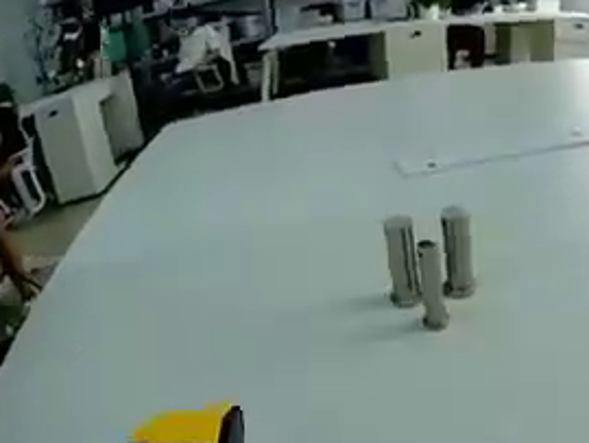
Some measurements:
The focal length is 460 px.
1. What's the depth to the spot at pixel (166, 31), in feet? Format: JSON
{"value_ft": 16.0}
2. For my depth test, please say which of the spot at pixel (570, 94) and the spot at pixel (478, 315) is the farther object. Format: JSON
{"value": "spot at pixel (570, 94)"}
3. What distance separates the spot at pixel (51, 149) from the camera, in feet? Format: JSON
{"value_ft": 10.2}
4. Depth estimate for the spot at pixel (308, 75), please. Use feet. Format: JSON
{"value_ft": 12.9}
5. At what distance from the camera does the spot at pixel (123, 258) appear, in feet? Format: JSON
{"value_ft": 1.6}
